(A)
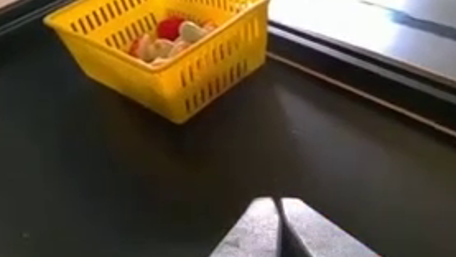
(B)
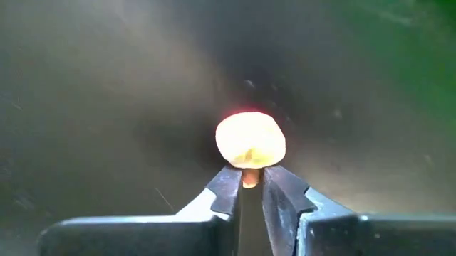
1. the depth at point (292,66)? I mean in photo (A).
401 mm
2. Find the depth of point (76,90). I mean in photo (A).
443 mm
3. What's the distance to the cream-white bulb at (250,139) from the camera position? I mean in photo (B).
102 mm
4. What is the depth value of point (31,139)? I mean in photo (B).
116 mm
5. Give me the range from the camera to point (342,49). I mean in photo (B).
101 mm
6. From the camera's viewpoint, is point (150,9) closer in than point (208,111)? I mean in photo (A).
no
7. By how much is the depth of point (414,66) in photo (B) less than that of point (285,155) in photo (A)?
226 mm
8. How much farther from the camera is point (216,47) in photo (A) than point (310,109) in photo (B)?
250 mm
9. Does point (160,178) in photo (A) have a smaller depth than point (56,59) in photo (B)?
no
